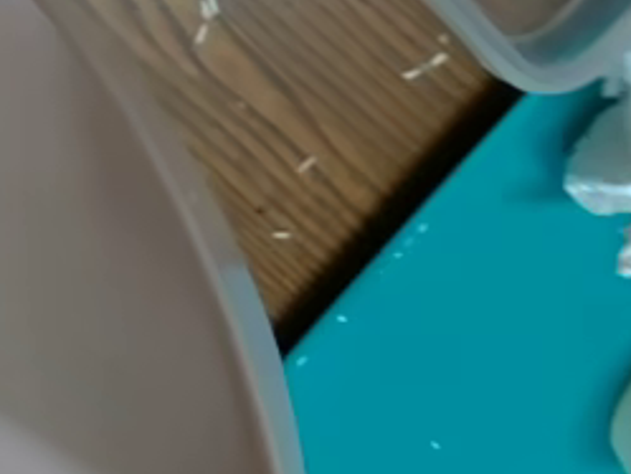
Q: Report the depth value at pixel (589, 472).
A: The depth is 462 mm.
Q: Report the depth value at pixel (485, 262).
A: The depth is 335 mm.
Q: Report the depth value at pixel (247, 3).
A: The depth is 242 mm.
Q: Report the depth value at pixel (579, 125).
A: The depth is 314 mm.
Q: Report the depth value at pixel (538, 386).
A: The depth is 397 mm.
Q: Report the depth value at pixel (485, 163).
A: The depth is 304 mm.
